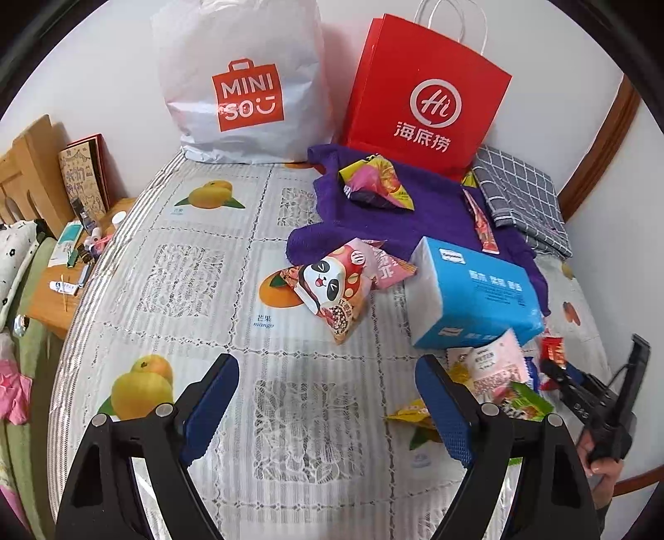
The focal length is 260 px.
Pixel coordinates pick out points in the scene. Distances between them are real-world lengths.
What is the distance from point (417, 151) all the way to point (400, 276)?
0.271 meters

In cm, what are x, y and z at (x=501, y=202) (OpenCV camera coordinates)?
(29.8, -14.7, 34.9)

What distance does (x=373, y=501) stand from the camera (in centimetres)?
13.4

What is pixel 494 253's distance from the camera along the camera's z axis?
33.5 cm

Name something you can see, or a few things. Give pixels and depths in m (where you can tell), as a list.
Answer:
- wooden bedside stand [62,270]
- panda-print packet [332,291]: 0.192 m
- red paper bag [423,100]: 0.280 m
- purple towel [420,208]: 0.349 m
- folded grey checked cloth [518,195]: 0.400 m
- yellow-pink packet [373,183]: 0.283 m

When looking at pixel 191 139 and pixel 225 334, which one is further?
pixel 191 139

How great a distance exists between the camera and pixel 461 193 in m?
0.383

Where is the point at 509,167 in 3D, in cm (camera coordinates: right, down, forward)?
(41.3, -27.5, 42.4)

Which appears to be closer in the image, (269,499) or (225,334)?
(269,499)

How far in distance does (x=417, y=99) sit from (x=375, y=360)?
1.166 ft

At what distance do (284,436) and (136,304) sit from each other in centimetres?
17.1

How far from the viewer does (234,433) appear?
14.8 centimetres

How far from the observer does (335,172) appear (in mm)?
297

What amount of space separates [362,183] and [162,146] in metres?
0.465

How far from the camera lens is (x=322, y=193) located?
27.9cm

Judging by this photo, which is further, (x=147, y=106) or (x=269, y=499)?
(x=147, y=106)

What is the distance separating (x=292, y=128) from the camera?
29.7 centimetres

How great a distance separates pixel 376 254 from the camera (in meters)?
0.199
